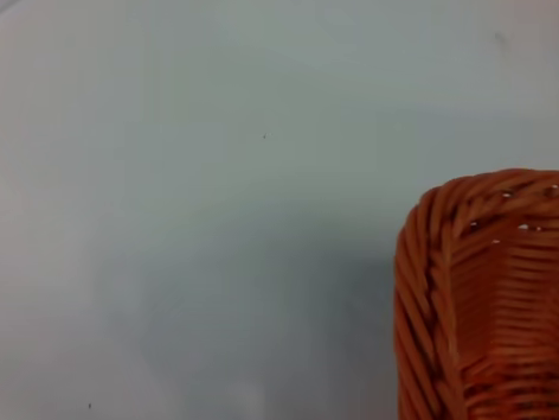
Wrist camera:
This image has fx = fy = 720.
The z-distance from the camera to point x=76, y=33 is 14.4 inches.
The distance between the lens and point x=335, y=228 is 12.7 inches.
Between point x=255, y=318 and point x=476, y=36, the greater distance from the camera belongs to point x=476, y=36.
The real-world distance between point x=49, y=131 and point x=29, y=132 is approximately 0.4 inches.
